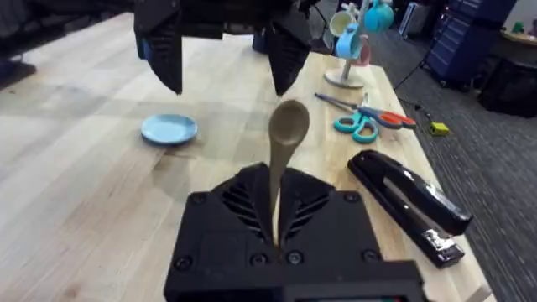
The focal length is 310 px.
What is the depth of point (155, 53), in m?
0.281
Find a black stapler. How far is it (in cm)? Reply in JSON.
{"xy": [407, 196], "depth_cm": 37.7}
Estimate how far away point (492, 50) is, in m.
3.451
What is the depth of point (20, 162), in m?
0.363
